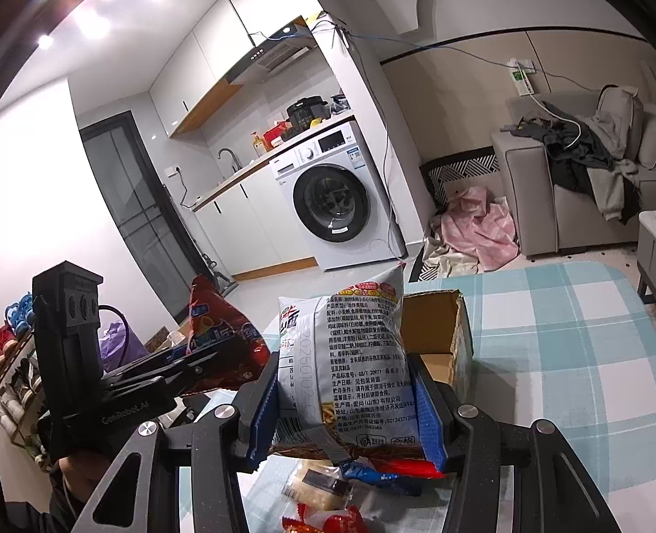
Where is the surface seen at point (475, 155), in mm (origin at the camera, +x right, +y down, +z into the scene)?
(1082, -864, 1723)

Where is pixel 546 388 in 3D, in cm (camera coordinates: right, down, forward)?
(24.9, 13.3, 21.3)

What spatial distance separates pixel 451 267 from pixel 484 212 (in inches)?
23.26

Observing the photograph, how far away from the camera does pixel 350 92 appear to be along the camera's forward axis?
155.6 cm

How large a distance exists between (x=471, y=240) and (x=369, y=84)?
4.066 feet

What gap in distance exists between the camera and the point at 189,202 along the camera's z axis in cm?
261.7

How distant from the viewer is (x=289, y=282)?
7.943ft

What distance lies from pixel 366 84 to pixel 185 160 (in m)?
2.085

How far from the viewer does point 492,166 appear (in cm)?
168.6

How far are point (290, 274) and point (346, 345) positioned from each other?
97.77 inches

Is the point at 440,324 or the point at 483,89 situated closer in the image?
the point at 440,324

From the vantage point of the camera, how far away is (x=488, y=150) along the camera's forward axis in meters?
1.651

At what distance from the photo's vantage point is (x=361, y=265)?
7.103 feet

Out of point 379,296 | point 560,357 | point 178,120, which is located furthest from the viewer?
point 178,120

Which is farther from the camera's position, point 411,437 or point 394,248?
point 394,248

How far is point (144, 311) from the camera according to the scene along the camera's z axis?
1520 millimetres

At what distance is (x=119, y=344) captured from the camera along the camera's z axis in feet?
3.593

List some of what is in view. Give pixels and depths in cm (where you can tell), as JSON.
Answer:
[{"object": "teal-and-white checked table", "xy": [578, 363]}, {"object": "white snack bag", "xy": [346, 359], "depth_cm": 10.0}]
